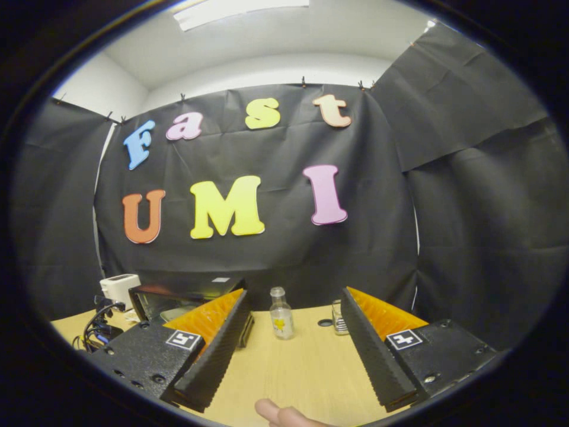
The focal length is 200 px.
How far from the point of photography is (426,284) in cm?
74.7

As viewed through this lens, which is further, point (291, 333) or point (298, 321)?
point (298, 321)

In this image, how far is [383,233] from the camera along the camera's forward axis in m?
0.90

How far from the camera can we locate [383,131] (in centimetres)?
100.3

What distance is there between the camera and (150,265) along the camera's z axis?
0.80 meters

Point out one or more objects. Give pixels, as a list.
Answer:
- oven [181, 299]

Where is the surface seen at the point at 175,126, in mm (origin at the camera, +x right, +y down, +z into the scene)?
(-740, -668, 1007)

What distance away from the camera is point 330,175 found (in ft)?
3.14

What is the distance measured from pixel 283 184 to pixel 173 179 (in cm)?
62.1

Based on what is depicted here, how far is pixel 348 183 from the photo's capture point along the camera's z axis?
0.96 metres

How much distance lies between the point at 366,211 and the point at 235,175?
726 millimetres

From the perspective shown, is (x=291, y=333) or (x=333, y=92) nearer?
(x=291, y=333)

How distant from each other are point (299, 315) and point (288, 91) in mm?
1539

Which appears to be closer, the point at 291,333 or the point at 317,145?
the point at 291,333

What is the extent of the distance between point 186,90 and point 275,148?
1137 millimetres

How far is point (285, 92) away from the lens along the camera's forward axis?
109.3 centimetres

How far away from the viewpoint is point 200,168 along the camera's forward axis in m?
0.95

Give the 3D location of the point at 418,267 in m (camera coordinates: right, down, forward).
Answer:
(0.754, 0.343, 0.836)
